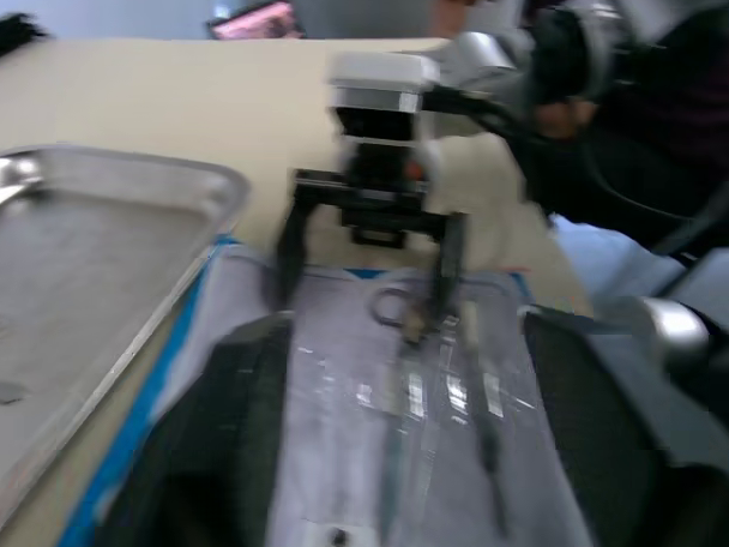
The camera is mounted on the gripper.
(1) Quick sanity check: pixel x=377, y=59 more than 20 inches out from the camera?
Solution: nope
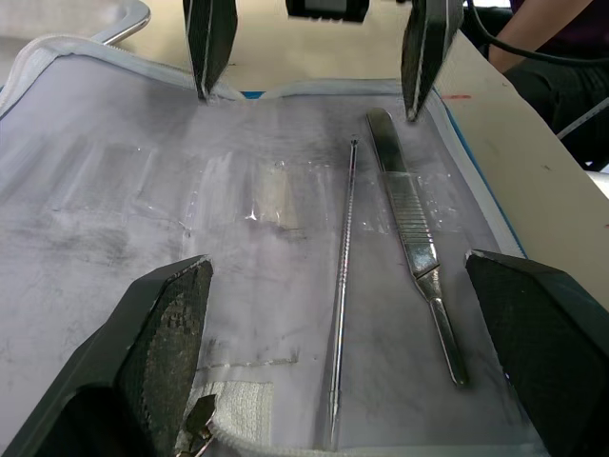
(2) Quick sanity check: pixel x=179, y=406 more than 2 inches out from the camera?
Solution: yep
